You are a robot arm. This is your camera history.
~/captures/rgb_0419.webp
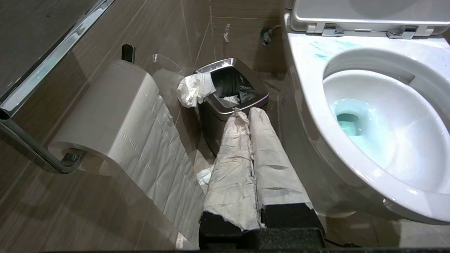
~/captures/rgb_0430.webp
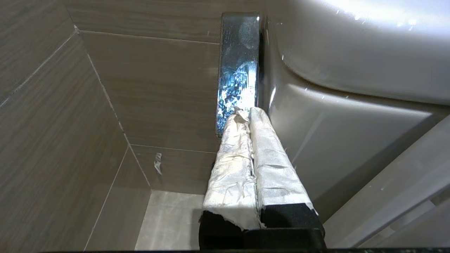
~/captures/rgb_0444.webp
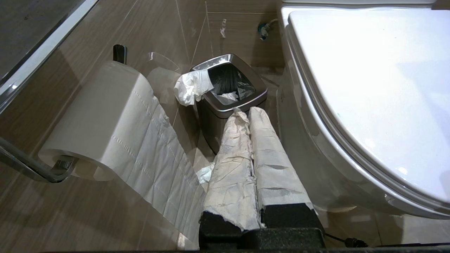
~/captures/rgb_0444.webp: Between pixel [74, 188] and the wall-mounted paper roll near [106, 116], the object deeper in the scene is pixel [74, 188].
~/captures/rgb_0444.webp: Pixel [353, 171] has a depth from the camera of 37.2 cm.
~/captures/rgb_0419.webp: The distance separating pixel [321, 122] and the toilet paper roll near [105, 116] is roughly 38.0 cm.
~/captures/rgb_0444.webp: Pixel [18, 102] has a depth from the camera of 20.2 cm.
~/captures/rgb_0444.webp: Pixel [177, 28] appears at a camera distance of 60.5 cm.
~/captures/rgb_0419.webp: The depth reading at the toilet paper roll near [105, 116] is 20.2 cm.
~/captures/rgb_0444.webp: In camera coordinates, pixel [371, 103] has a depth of 39.6 cm.
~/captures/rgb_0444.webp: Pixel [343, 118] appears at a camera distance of 38.2 cm.
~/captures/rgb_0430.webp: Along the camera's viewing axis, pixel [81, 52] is 41.4 cm out.
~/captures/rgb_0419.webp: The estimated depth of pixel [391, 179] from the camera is 36.4 cm.
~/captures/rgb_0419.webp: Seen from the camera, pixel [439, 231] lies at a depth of 70.7 cm.
